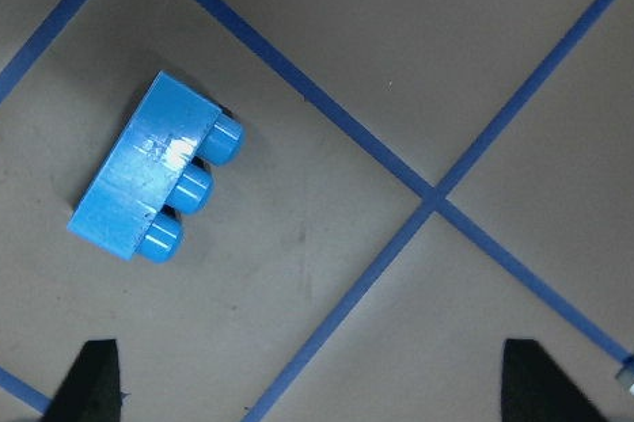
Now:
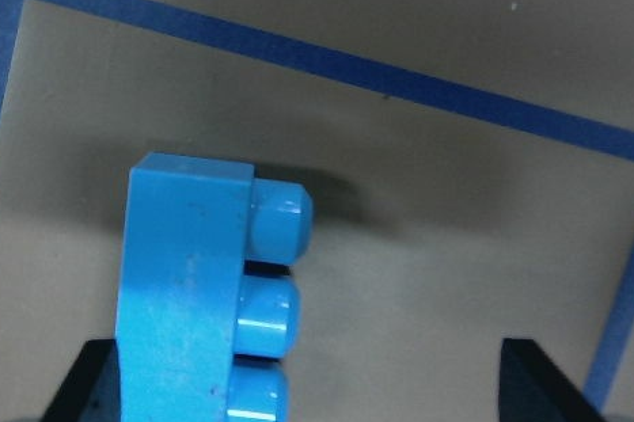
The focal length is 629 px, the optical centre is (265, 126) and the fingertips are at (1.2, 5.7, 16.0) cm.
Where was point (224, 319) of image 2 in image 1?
[171, 180]
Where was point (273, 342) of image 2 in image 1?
[190, 205]
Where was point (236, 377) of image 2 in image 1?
[159, 217]
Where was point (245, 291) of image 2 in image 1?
[187, 171]
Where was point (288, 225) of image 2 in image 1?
[227, 145]
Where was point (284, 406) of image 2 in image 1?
[177, 245]
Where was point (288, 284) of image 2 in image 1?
[211, 177]
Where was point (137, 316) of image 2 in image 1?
[125, 156]
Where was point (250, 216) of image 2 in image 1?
[211, 129]
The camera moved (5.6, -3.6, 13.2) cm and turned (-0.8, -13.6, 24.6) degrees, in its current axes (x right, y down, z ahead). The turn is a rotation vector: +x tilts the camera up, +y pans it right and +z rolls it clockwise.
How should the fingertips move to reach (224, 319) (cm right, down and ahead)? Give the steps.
Match in image 1: (171, 180)
Lens distortion: small
Corrected for the turn = (171, 180) rotated by (0.8, 13.6, -24.6) degrees = (346, 174)
Parallax in y = 174 - 319 = -145 px
Pixels from centre = 174 - 126 = 48 px
Depth = (focal length * move down - pixels from centre * move ahead) / parallax = (629 * (-3.6) - 48 * 13.2) / (-145) = (-2264.4 - 633.6) / (-145) = -2898 / (-145) = 20.0 cm
Right of the camera = (x - centre x) * depth / focal length = (224 - 265) * 20.0 / 629 = -1.3 cm
Down from the camera = (y - centre y) * depth / focal length = (319 - 126) * 20.0 / 629 = 6.1 cm
Offset = (right, down, depth) - fingertips = (-1.3, 6.1, 20.0) - (1.2, 5.7, 16.0) = (-2.5, 0.4, 4.0) cm
Between the fingers? no
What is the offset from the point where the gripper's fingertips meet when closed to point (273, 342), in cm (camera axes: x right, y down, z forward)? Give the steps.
Match in image 1: (190, 205)
Lens distortion: small
Corrected for the turn = (190, 205) rotated by (0.8, 13.6, -24.6) degrees = (374, 189)
Parallax in y = 189 - 342 = -153 px
Pixels from centre = 189 - 126 = 63 px
Depth = (focal length * move down - pixels from centre * move ahead) / parallax = (629 * (-3.6) - 63 * 13.2) / (-153) = (-2264.4 - 831.6) / (-153) = -3096 / (-153) = 20.2 cm
Right of the camera = (x - centre x) * depth / focal length = (273 - 265) * 20.2 / 629 = 0.3 cm
Down from the camera = (y - centre y) * depth / focal length = (342 - 126) * 20.2 / 629 = 6.9 cm
Offset = (right, down, depth) - fingertips = (0.3, 6.9, 20.2) - (1.2, 5.7, 16.0) = (-0.9, 1.2, 4.2) cm
Between the fingers? no
